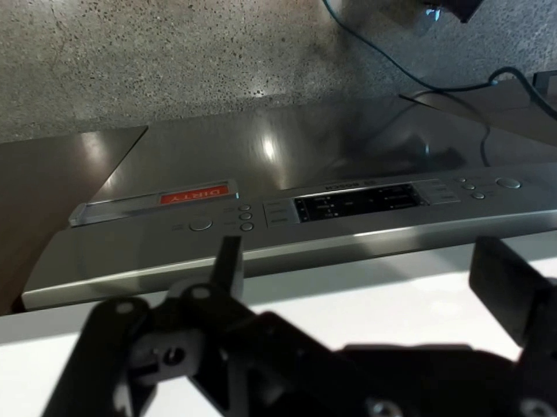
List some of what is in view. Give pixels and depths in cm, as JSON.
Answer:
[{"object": "round button", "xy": [201, 225], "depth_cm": 38.8}]

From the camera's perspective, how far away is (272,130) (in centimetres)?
81.4

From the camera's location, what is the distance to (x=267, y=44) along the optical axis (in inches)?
41.18

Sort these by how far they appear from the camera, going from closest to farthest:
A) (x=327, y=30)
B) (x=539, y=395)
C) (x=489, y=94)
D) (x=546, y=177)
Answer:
(x=539, y=395)
(x=546, y=177)
(x=489, y=94)
(x=327, y=30)

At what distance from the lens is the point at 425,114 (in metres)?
0.815

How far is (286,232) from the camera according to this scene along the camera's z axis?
36.8 centimetres

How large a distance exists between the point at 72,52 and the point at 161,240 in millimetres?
843

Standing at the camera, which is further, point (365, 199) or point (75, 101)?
point (75, 101)

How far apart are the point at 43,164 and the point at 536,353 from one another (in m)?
0.830

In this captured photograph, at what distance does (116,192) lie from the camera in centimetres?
55.3

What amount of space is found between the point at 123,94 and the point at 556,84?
3.294 feet

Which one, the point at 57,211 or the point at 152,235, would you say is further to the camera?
the point at 57,211

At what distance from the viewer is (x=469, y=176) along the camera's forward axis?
1.417ft

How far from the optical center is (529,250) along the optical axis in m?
0.346

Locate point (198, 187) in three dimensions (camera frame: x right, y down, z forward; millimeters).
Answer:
(-93, -24, 490)

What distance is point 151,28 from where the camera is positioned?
1.007 meters

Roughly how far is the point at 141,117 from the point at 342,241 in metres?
0.871

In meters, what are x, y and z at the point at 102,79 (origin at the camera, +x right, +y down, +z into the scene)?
(-0.431, -0.316, 1.040)
